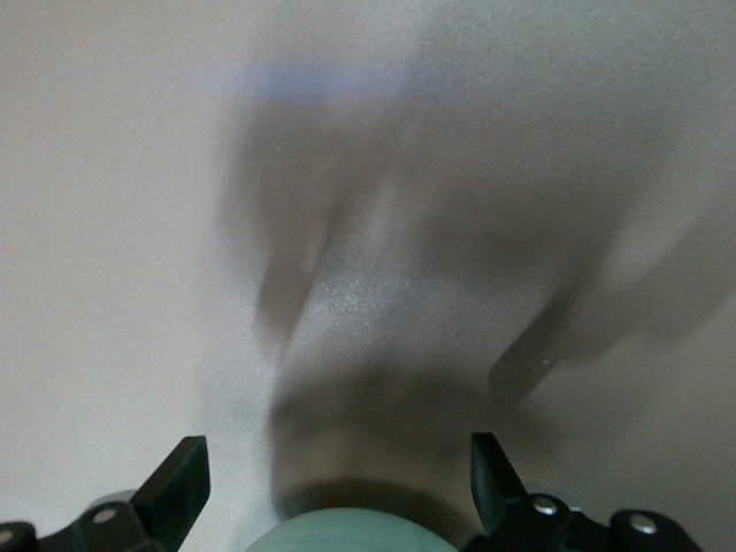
* **the surface at (x=380, y=102) depth:** 0.12 m.
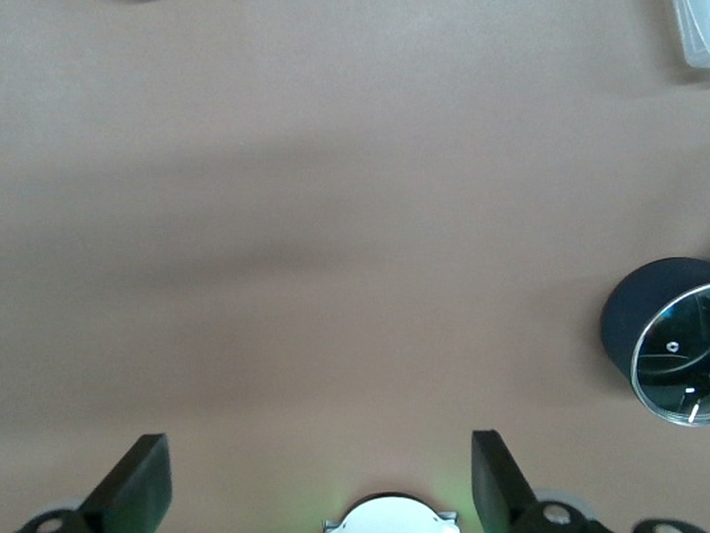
* **the surface at (x=131, y=378) depth:** 0.65 m.
